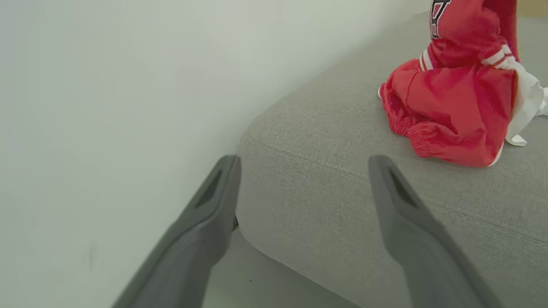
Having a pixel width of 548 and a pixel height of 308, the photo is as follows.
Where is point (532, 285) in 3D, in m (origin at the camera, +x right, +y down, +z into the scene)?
(0.249, 0.129, 0.293)

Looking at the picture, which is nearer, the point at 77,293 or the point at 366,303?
the point at 366,303

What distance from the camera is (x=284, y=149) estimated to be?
45.7 centimetres

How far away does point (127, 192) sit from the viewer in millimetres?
531

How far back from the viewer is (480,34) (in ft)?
1.010

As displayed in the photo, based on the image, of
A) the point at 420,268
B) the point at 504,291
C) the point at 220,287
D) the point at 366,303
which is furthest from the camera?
the point at 220,287

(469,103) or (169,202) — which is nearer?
(469,103)

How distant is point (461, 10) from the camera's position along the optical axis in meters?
0.308

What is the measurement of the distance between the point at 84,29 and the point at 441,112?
0.429m

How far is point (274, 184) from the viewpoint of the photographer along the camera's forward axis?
0.467 metres

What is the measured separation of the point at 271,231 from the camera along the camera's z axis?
0.511 metres

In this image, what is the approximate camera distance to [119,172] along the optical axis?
0.507 m

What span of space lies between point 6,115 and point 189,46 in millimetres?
247

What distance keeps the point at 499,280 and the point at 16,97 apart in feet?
1.795

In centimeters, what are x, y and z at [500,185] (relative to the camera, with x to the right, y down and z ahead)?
(24.1, 3.6, 32.4)

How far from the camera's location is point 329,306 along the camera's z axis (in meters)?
0.607

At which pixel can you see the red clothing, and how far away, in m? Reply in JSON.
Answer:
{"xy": [459, 89], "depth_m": 0.327}

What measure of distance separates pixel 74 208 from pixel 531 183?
56.6cm
